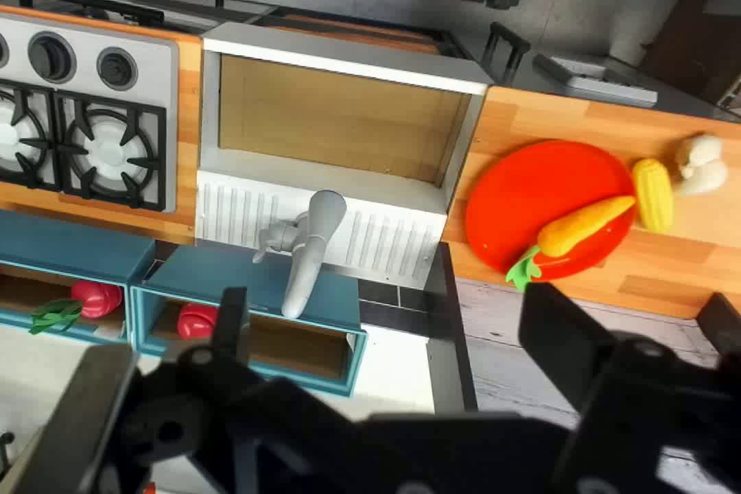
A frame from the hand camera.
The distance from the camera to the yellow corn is 56.7 centimeters.
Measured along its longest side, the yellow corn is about 8.8 centimeters.
